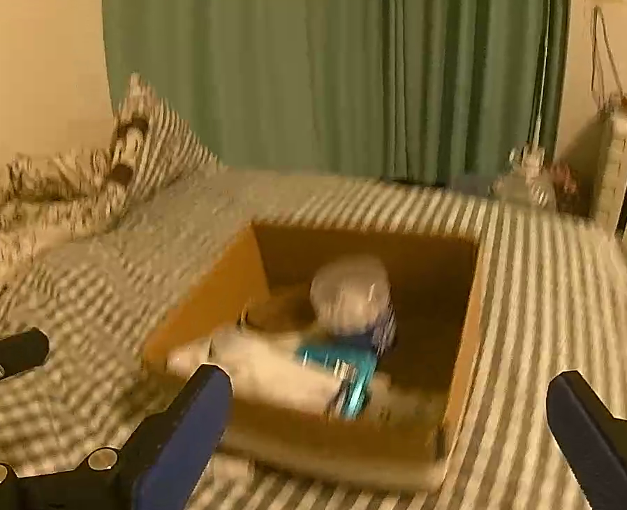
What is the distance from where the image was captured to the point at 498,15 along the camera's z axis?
1.697 m

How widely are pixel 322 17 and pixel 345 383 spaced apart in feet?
5.123

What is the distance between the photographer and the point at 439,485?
10.04 inches

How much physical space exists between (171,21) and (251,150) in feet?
1.681

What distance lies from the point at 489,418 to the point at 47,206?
743mm

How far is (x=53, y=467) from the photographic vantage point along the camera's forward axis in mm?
287

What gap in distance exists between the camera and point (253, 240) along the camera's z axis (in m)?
0.417

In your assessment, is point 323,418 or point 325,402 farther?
point 325,402

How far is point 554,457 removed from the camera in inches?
10.34

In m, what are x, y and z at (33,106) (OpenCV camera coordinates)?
(-0.552, -0.273, 0.664)

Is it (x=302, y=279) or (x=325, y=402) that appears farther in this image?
(x=302, y=279)

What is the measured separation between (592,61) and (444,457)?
2022 mm

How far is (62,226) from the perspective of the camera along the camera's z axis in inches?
21.98

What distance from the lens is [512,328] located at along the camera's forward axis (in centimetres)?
38.1

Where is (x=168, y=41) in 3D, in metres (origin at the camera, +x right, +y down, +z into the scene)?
(-0.389, -0.531, 0.961)

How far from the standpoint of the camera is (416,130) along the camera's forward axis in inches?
86.73

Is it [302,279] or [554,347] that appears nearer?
[554,347]

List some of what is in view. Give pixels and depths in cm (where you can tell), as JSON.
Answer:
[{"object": "teal packet", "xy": [339, 364], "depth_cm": 33.3}, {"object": "clear round container", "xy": [351, 301]}]
